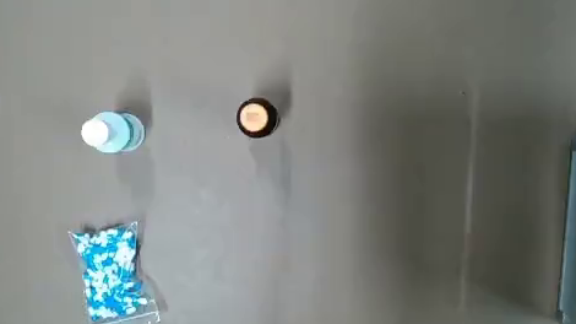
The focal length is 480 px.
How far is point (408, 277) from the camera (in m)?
0.610
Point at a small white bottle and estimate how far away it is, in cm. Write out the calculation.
Position in the image: (112, 131)
Endpoints: (112, 112), (112, 152)
Apparent span = 152 - 112 = 40 px
Actual span ≈ 4.5 cm
Distance = focal length · actual span / apparent span = 480 · 4.5 / 40 = 54.0 cm
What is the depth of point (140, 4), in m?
0.582
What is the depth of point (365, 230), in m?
0.605
